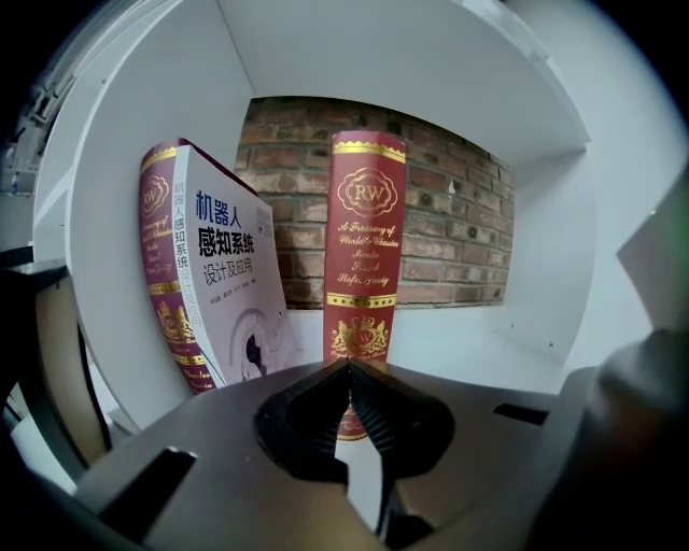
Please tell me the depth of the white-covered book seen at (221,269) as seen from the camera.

112 millimetres

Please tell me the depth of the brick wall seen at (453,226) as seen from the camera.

378 millimetres

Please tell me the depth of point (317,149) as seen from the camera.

301 millimetres

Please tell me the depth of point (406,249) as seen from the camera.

371 millimetres

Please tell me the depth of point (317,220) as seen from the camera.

333 millimetres

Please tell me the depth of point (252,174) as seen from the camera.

294 millimetres

